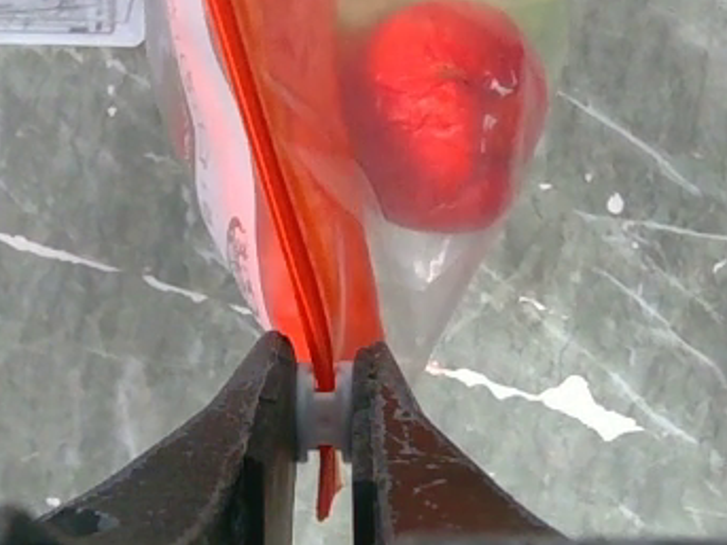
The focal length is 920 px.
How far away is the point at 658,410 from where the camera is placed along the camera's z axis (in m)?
0.35

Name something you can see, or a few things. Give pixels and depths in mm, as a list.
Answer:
- round red toy fruit [437,109]: 219 mm
- thin red-orange zipper strip [268,147]: 155 mm

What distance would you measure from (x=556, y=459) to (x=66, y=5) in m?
0.30

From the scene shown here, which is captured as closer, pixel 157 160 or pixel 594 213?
pixel 594 213

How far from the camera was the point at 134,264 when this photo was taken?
0.40 m

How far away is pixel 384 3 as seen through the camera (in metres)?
0.24

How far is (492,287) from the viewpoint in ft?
1.22

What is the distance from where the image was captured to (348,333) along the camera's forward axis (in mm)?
155

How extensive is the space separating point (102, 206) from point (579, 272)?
0.21 meters

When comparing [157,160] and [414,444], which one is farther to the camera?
[157,160]

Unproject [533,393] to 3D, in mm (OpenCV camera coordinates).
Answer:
(66, 47, 361)

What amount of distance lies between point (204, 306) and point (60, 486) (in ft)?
0.32

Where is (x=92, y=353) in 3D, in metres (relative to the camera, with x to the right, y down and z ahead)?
(-0.117, 0.035, 0.397)

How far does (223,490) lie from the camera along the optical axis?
86 mm

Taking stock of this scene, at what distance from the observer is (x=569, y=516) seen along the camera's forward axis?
0.35 metres

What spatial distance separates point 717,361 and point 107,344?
0.25 m

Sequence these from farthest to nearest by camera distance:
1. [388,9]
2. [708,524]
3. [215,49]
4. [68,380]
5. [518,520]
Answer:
[68,380], [708,524], [388,9], [215,49], [518,520]

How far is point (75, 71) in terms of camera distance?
1.393ft
